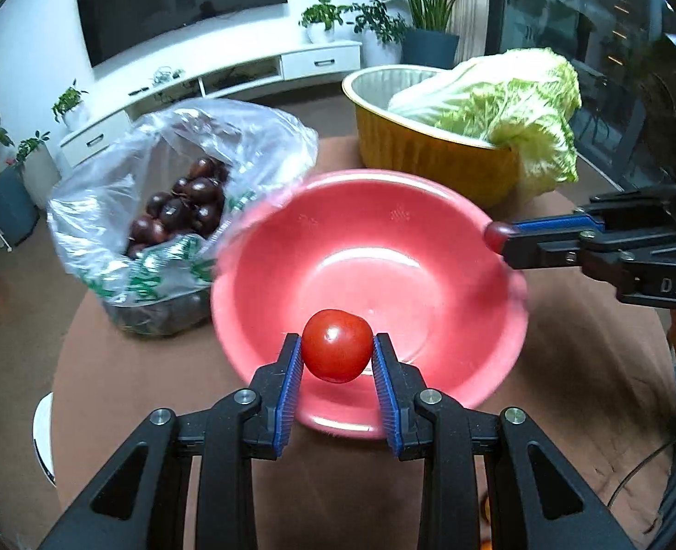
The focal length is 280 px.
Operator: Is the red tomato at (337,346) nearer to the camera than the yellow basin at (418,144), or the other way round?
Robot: the red tomato
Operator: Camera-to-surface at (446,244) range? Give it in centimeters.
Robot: about 21.5cm
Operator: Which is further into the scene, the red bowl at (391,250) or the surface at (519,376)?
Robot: the red bowl at (391,250)
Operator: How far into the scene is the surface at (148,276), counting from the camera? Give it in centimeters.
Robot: about 14.4cm
